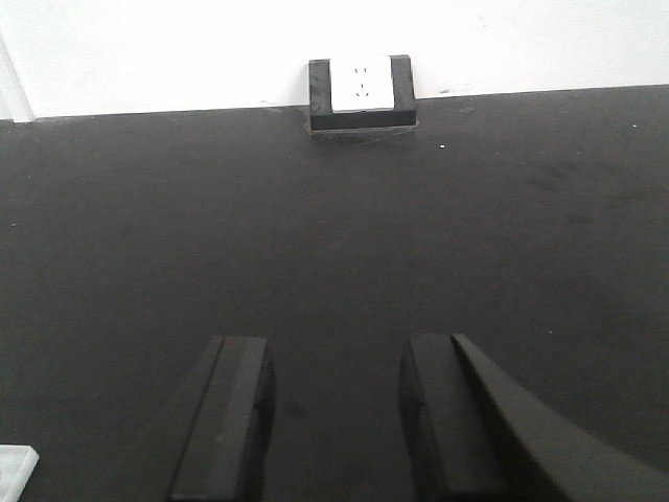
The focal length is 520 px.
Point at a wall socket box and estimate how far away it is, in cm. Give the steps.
Location: (356, 93)
Endpoints: (310, 95), (412, 89)
Span in pixels = sqrt((412 - 310)^2 + (95 - 89)^2) = 102 px
True span: about 14.4 cm
Depth = focal length * true span / span in pixels = 520 * 14.4 / 102 = 73.4 cm
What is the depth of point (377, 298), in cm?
46.3
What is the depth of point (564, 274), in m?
0.477
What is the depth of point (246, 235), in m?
0.544
